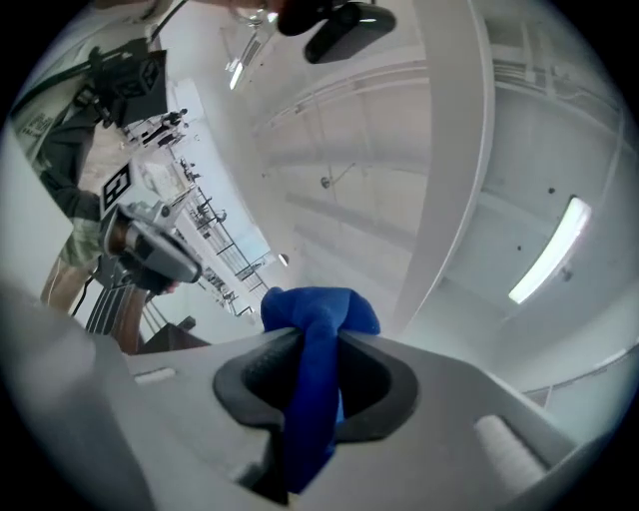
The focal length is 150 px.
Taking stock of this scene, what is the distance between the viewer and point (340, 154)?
2359 mm

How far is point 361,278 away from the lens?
413.6 centimetres

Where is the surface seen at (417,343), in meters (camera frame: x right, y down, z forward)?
(1.620, 1.492, 2.019)

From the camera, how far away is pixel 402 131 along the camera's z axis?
57.45 inches

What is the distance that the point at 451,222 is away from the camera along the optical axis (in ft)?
1.96

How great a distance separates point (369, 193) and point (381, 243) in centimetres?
102.1

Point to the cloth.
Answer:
(315, 349)

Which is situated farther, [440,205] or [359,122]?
[359,122]

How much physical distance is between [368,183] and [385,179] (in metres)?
0.33

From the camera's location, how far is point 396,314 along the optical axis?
1.55 meters

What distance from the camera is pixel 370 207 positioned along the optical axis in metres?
2.62

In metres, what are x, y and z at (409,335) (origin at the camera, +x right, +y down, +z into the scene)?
(1.515, 1.385, 2.139)

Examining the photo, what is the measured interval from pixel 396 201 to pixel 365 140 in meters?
1.06

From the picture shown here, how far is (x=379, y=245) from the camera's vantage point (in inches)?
116.41

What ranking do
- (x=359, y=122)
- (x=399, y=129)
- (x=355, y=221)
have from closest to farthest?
(x=399, y=129) < (x=359, y=122) < (x=355, y=221)

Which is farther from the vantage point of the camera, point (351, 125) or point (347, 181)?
point (347, 181)

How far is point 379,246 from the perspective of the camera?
2.96 m

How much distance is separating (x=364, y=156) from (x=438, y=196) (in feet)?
6.49
